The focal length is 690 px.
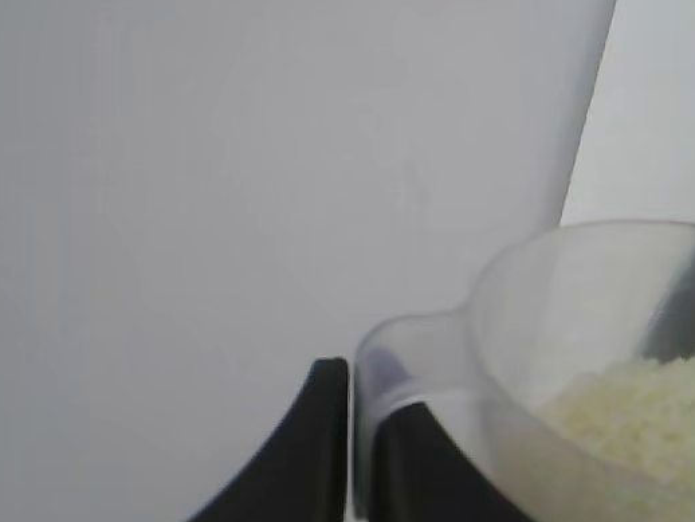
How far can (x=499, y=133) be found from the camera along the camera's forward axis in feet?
1.49

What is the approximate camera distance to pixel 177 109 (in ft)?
1.20

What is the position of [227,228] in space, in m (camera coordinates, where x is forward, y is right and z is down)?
(0.362, -0.063, -0.017)

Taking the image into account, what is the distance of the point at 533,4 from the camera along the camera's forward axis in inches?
19.20

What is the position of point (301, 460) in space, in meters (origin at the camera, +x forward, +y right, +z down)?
(0.086, -0.006, 0.025)

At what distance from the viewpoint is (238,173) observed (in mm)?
368

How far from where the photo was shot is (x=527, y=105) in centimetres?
47.1

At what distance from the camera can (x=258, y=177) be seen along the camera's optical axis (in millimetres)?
372

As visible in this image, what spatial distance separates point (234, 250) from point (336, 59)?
0.13 m

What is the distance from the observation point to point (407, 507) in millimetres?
76

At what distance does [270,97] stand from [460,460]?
0.33 meters

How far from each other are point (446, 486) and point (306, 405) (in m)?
0.03

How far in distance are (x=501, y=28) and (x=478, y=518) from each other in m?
0.45

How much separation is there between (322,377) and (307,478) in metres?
0.03

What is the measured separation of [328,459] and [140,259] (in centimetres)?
27.8

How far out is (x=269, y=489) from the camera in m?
0.08

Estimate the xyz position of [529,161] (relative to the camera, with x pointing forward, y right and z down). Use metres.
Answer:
(0.459, 0.121, -0.066)

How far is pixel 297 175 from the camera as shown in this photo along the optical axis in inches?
15.02
